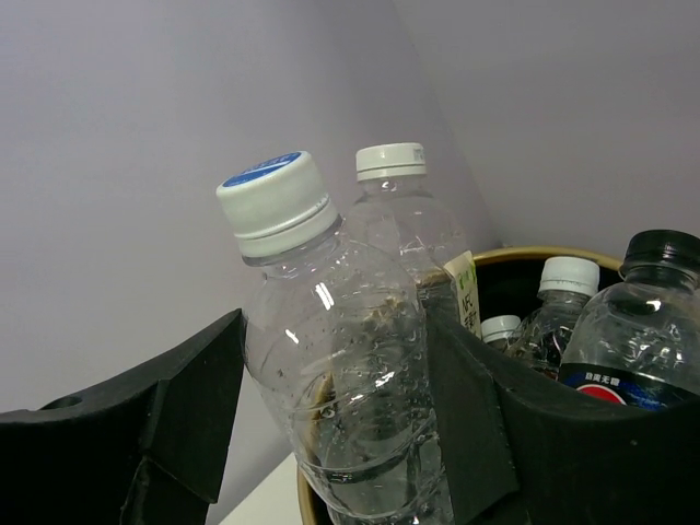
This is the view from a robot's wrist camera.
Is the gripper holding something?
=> Yes, a clear plastic bottle.
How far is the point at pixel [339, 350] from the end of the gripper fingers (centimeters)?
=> 2 centimetres
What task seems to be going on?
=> The gripper seems to be moving an empty plastic bottle into or out of a container of bottles.
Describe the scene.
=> A black gripper holds a clear plastic bottle with a white cap that has blue on top. Behind it, a dark round container with a gold-colored rim holds several more plastic bottles, most with white caps and one with a black cap. The background is a plain pale wall.
